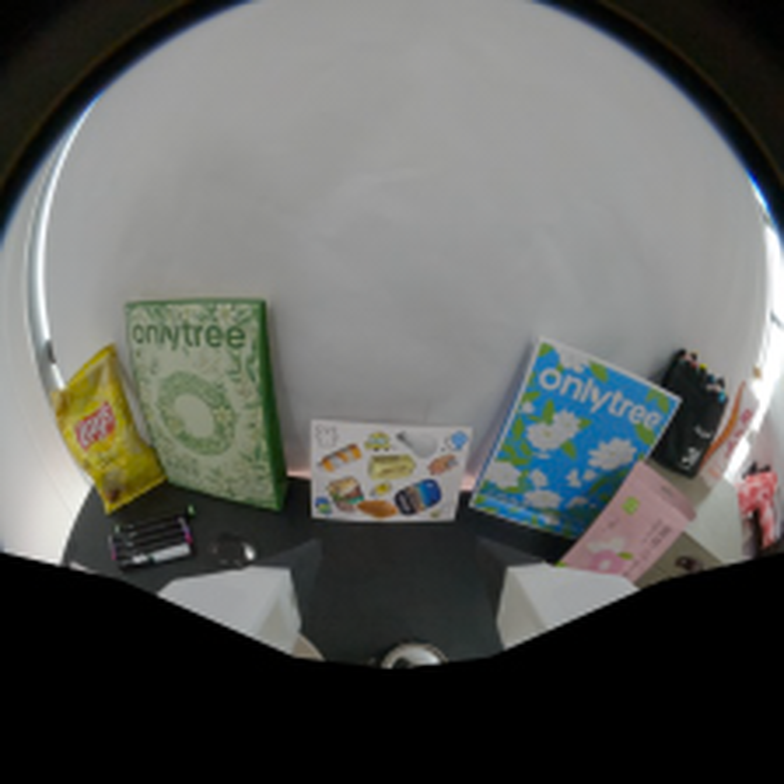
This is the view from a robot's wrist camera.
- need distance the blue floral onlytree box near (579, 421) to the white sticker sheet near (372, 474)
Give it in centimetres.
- 26.8 centimeters
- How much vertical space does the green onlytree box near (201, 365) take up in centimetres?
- 28.8 centimeters
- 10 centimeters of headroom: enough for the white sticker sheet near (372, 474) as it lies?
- no
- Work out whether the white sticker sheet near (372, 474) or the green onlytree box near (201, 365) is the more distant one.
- the white sticker sheet
